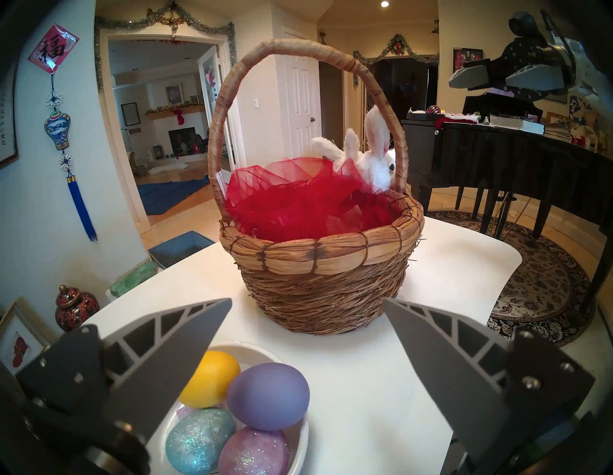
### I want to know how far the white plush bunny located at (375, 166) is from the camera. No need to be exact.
0.29 meters

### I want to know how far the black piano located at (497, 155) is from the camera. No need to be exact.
0.87 meters

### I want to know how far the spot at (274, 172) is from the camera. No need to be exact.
0.26 meters

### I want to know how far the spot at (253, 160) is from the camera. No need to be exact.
3.33 meters

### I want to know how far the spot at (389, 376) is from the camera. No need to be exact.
0.21 meters

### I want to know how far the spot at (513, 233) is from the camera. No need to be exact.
1.88 meters

